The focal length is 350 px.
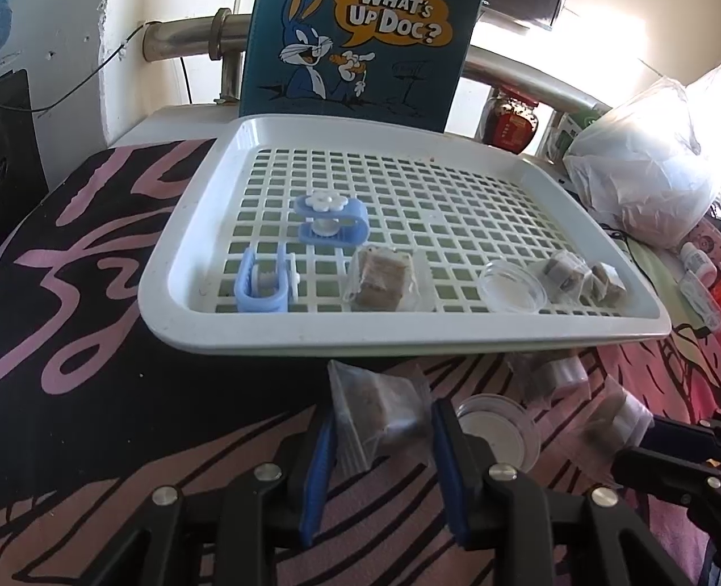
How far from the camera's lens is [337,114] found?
1.268 feet

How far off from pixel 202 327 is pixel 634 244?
455 mm

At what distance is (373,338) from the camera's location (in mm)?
120

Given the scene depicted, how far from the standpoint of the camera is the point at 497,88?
0.446 m

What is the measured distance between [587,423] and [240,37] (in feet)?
1.793

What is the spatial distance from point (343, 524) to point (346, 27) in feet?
1.465

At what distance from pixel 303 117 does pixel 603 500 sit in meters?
0.332

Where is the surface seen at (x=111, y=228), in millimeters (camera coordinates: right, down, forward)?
(-171, -47, 191)

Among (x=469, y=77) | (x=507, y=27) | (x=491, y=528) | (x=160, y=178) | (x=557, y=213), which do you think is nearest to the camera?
(x=491, y=528)

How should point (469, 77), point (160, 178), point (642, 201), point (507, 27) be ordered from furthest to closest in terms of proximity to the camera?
point (507, 27), point (469, 77), point (642, 201), point (160, 178)

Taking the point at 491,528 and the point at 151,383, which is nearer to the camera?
the point at 491,528

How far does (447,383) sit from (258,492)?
0.107 metres

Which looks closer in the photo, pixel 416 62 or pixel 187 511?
pixel 187 511

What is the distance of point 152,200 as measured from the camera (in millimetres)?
220

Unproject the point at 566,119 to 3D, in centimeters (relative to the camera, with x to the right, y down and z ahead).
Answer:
(31.9, -28.3, 43.3)

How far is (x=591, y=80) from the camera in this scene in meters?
1.257

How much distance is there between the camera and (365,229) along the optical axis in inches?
7.44

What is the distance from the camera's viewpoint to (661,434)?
11.0cm

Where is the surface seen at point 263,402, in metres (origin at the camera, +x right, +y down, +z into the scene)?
(-0.040, 0.044, 0.133)

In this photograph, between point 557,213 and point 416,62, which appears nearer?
point 557,213

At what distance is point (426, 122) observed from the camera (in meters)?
0.398

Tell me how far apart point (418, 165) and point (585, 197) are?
9.38 inches

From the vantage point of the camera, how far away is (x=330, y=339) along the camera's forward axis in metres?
0.117
